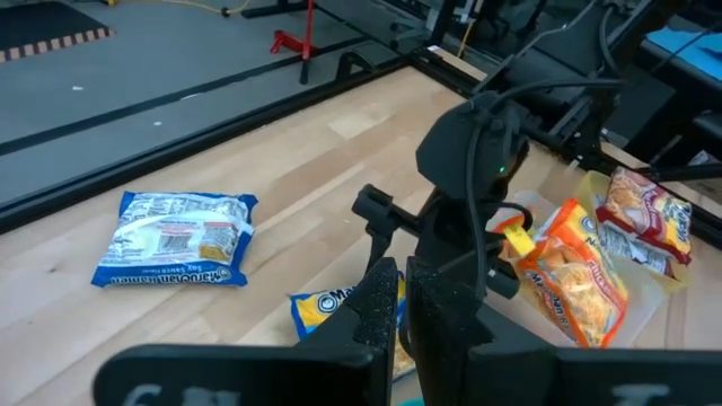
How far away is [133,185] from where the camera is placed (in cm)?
42.2

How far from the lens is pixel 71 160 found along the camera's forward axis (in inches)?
52.45

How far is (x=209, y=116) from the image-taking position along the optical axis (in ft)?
5.546

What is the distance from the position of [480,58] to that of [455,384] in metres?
3.510

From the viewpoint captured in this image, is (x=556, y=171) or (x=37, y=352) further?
(x=556, y=171)

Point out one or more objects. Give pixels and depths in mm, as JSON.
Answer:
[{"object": "blue-white packet", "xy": [175, 238], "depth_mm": 349}]

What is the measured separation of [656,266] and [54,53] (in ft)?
7.700

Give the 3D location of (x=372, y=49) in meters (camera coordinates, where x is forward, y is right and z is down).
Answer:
(2.679, 0.062, -1.159)

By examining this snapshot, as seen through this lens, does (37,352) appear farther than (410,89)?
No

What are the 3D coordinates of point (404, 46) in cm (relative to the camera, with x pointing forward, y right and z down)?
(277.4, 30.5, -121.8)

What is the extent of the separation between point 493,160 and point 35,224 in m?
0.433

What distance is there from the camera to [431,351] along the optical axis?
77 millimetres

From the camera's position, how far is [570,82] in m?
0.258

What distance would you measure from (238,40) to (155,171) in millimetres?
2121

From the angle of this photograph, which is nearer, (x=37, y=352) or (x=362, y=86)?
(x=37, y=352)

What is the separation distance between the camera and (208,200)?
391 millimetres

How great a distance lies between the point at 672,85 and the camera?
37.34 inches

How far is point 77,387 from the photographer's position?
27.7cm
